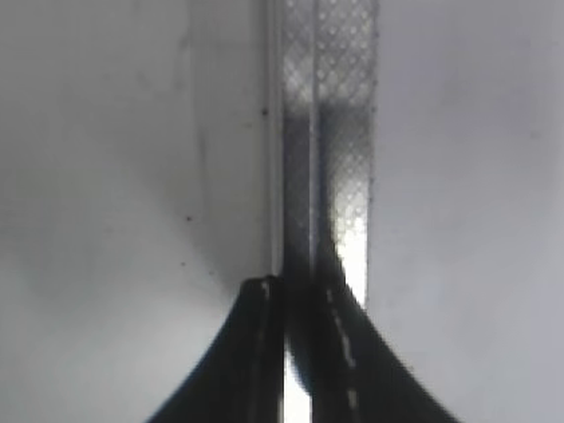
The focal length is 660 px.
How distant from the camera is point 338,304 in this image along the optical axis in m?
0.106

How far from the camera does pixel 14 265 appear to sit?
0.362 feet

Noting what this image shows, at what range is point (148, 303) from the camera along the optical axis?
11.3 cm

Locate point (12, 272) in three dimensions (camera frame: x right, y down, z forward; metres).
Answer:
(-0.045, 0.010, 0.111)

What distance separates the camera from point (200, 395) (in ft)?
0.272

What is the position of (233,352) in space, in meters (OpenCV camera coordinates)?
(-0.007, 0.019, 0.093)

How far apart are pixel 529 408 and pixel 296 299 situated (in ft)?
0.179

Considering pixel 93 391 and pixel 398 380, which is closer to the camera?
pixel 398 380

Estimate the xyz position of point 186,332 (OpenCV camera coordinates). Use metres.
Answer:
(-0.017, 0.021, 0.118)

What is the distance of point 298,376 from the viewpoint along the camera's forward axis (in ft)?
0.409

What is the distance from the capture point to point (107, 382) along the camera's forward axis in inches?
4.86

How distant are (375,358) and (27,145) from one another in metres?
0.061

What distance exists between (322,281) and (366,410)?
1.45 inches

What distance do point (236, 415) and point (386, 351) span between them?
0.025 m

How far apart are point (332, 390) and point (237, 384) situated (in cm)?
1.2

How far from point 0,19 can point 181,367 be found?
0.067m

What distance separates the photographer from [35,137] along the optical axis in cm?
10.2

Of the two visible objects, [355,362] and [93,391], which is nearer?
[355,362]

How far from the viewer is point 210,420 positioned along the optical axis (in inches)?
3.05

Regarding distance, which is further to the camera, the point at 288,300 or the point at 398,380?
the point at 288,300

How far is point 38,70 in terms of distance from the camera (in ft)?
0.322
